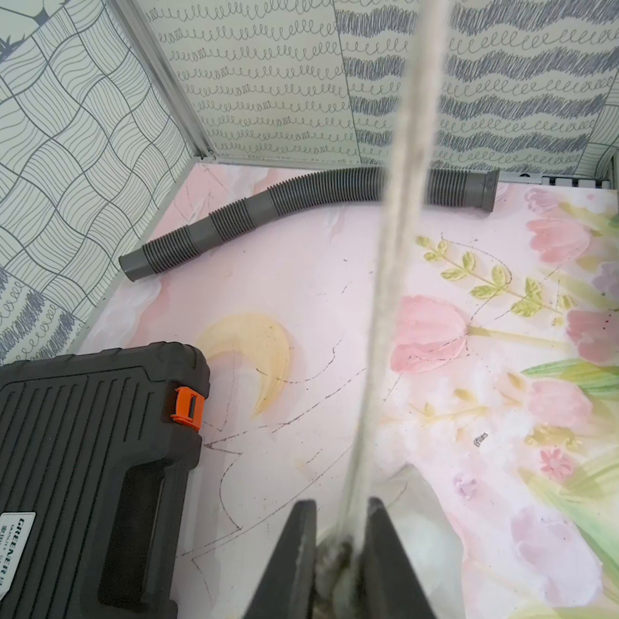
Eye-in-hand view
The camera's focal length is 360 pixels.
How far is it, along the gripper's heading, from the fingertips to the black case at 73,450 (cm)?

21.7

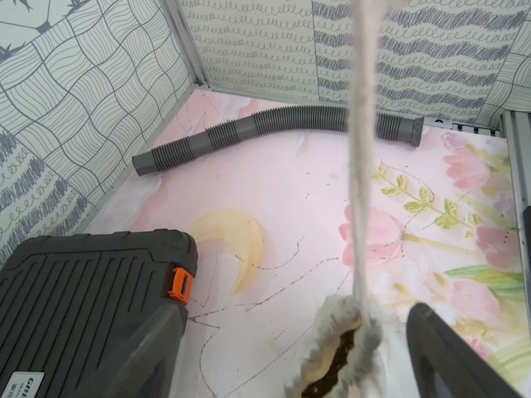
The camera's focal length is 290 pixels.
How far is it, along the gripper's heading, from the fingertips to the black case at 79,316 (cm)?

18.1

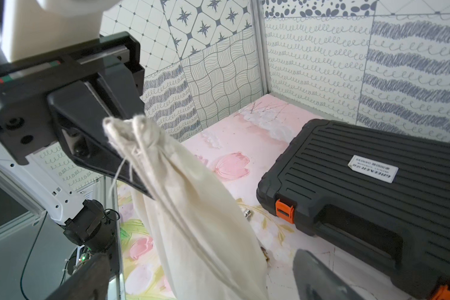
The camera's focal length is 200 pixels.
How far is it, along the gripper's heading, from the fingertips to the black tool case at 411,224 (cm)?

16.0

